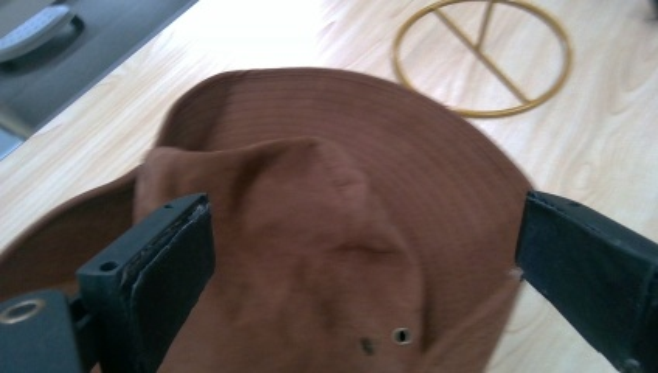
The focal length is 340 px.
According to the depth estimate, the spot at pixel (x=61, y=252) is 22 cm from the camera.
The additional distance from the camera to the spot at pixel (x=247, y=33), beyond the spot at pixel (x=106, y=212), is 17 cm.
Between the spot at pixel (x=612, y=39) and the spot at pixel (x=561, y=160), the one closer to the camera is the spot at pixel (x=561, y=160).
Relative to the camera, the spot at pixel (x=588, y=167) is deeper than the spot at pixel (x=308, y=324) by 5 cm.
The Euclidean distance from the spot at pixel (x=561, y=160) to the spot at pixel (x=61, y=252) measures 36 cm.
